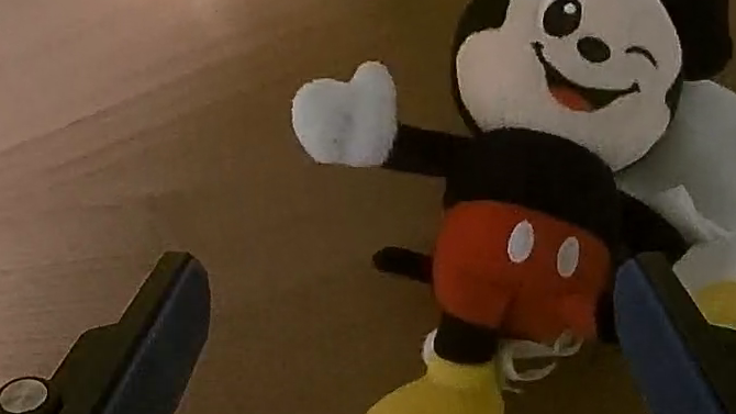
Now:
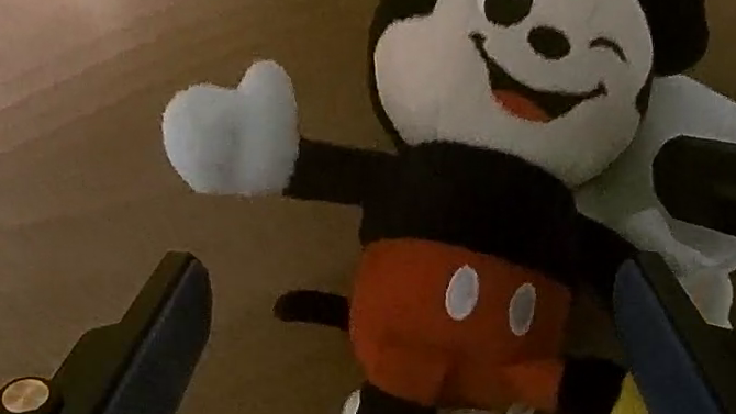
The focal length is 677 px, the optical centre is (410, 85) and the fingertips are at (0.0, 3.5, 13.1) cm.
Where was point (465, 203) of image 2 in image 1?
[526, 175]
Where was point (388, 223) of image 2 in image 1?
[465, 190]
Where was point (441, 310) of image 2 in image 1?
[504, 255]
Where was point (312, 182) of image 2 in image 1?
[407, 158]
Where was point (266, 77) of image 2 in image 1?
[372, 74]
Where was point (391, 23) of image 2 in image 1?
[470, 34]
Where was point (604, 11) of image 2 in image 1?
[640, 25]
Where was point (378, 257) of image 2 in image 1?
[456, 216]
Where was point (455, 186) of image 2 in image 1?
[518, 161]
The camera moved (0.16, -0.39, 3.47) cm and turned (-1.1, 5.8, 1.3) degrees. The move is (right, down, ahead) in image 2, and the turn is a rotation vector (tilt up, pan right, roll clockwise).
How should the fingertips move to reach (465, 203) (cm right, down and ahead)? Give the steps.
In image 1: (526, 175)
Lens distortion: small
Corrected for the turn = (526, 175) rotated by (1.1, -5.8, -1.3) degrees = (458, 159)
Disparity in y = 159 − 203 = -44 px
Pixels from centre = 159 − 85 = 74 px
Depth = (focal length × move down − pixels from centre × move ahead) ÷ disparity = (677 × (-0.39) − 74 × 3.47) ÷ (-44) = (-264.03 − 256.78) ÷ (-44) = -520.81 ÷ (-44) = 11.8 cm
Right of the camera = (x − centre x) × depth ÷ focal length = (465 − 410) × 11.8 ÷ 677 = 1.0 cm
Down from the camera = (y − centre y) × depth ÷ focal length = (203 − 85) × 11.8 ÷ 677 = 2.1 cm
Offset = (right, down, depth) − fingertips = (1.0, 2.1, 11.8) − (0.0, 3.5, 13.1) = (1.0, -1.4, -1.3) cm
Between the fingers? maybe
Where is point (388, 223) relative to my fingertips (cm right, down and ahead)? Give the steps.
In image 1: (465, 190)
Lens distortion: small
Corrected for the turn = (465, 190) rotated by (1.1, -5.8, -1.3) degrees = (398, 176)
Disparity in y = 176 − 223 = -47 px
Pixels from centre = 176 − 85 = 91 px
Depth = (focal length × move down − pixels from centre × move ahead) ÷ disparity = (677 × (-0.39) − 91 × 3.47) ÷ (-47) = (-264.03 − 315.77) ÷ (-47) = -579.8 ÷ (-47) = 12.3 cm
Right of the camera = (x − centre x) × depth ÷ focal length = (388 − 410) × 12.3 ÷ 677 = -0.4 cm
Down from the camera = (y − centre y) × depth ÷ focal length = (223 − 85) × 12.3 ÷ 677 = 2.5 cm
Offset = (right, down, depth) − fingertips = (-0.4, 2.5, 12.3) − (0.0, 3.5, 13.1) = (-0.4, -1.0, -0.8) cm
Between the fingers? maybe
